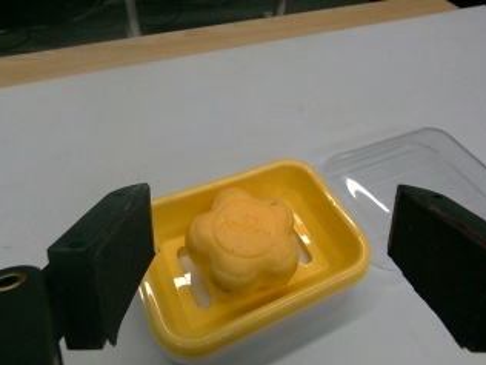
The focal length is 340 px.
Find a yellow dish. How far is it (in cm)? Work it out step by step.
Position in the image: (200, 322)
Edges: (142, 297), (336, 200)
Size in the image = sqrt((336 - 142)^2 + (297 - 200)^2) = 217 px
Real size ≈ 12.8 cm
Depth = focal length * real size / size in the image = 340 * 12.8 / 217 = 20.1 cm
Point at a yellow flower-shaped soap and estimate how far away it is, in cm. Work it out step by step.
Position in the image: (240, 245)
Edges: (189, 253), (293, 228)
Size in the image = sqrt((293 - 189)^2 + (253 - 228)^2) = 107 px
Real size ≈ 6.0 cm
Depth = focal length * real size / size in the image = 340 * 6.0 / 107 = 19.1 cm
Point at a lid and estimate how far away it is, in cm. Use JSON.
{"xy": [420, 159], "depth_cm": 29.6}
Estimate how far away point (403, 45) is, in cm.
42.2
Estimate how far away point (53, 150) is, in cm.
26.8
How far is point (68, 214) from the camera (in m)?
0.232
